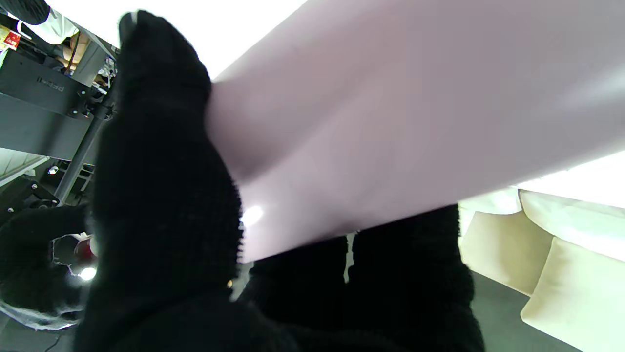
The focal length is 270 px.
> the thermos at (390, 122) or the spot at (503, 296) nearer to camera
The thermos at (390, 122)
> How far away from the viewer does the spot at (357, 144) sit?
0.073 m
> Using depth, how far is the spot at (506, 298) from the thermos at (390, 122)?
0.535 m
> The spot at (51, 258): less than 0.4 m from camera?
Yes
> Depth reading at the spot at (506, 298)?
0.448 m
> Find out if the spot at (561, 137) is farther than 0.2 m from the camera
No
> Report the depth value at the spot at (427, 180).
0.075 m
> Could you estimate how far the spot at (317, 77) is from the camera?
0.071 m
